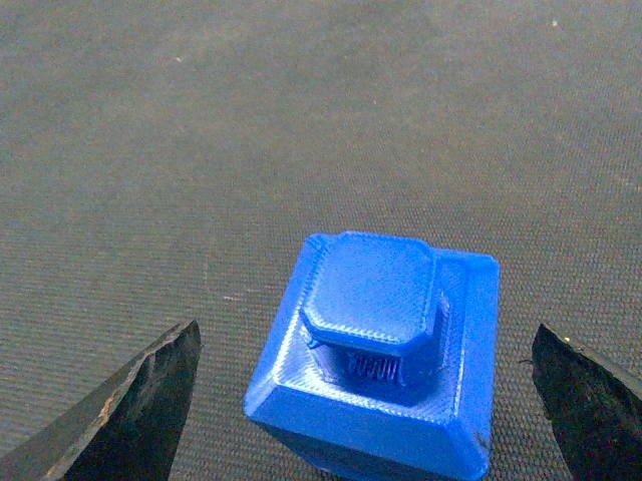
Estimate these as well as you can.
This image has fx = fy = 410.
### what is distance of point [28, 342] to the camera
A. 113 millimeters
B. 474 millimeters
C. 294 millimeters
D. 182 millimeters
D

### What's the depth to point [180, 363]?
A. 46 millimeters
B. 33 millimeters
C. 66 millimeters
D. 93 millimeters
D

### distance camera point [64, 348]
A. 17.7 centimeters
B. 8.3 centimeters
A

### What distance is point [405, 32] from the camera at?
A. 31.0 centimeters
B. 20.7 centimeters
A

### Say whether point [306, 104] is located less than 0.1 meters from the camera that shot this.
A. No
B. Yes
A

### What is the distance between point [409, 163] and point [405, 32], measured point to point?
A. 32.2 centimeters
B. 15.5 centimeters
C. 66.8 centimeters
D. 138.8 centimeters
B

